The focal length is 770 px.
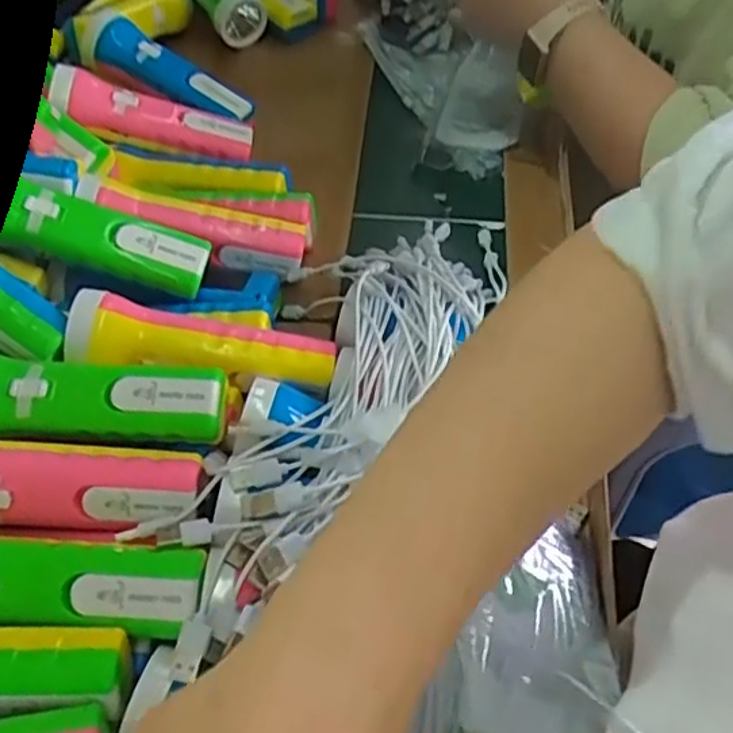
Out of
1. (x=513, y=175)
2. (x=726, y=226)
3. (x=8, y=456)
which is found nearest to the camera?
(x=726, y=226)

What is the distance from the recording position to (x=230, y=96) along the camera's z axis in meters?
0.68

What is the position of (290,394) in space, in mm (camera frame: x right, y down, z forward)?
(-46, 17, 463)

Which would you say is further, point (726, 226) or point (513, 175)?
point (513, 175)

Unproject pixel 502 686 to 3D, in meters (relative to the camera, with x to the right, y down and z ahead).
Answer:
(0.063, 0.148, 0.353)

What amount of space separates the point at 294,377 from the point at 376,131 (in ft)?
1.05

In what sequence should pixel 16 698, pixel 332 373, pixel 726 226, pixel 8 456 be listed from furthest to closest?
pixel 332 373, pixel 8 456, pixel 16 698, pixel 726 226

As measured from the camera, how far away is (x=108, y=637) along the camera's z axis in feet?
1.16

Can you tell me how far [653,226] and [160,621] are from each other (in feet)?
0.93

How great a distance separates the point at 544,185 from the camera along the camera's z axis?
65.2 cm

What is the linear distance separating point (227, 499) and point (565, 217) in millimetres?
352

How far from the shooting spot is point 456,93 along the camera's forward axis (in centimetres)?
75.1

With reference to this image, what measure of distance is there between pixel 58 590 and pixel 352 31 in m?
0.64

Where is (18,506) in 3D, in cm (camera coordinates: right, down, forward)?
(-18.4, 7.4, 40.4)

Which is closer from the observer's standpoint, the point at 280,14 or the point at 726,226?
the point at 726,226

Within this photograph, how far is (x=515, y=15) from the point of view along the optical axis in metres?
0.64

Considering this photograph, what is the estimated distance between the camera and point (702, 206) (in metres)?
0.27

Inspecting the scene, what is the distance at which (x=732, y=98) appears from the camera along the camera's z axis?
50.3 cm

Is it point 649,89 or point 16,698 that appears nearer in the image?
point 16,698

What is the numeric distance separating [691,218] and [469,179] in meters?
0.41

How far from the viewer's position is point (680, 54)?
2.075 ft

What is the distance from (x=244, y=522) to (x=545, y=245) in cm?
34.7

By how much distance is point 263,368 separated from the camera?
1.556ft
